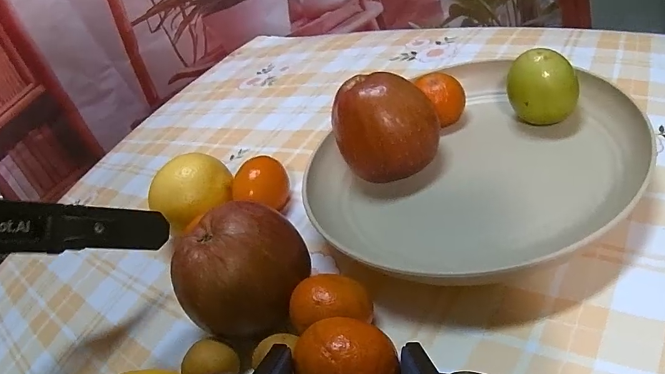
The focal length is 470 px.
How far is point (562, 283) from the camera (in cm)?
18.9
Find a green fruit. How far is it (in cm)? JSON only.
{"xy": [543, 87], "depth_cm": 24.1}
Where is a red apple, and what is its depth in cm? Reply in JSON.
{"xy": [385, 128], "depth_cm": 24.4}
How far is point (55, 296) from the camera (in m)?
0.330
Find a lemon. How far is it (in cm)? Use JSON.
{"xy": [190, 187], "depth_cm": 27.7}
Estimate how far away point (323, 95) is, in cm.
41.2
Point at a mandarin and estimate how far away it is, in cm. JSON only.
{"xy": [346, 365], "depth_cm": 13.3}
